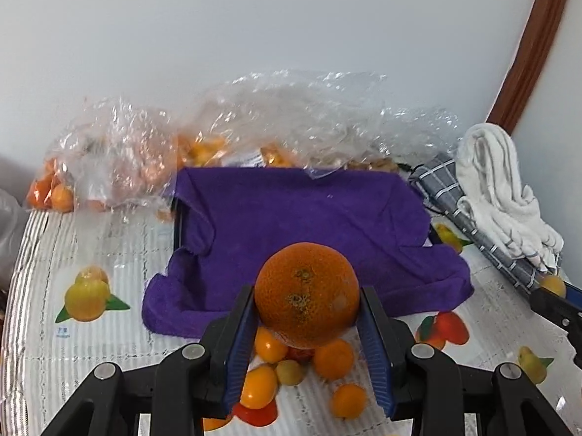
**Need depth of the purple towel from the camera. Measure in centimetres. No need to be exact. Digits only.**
37

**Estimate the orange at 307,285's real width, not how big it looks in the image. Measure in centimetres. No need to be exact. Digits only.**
4

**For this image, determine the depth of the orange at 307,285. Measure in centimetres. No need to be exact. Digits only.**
10

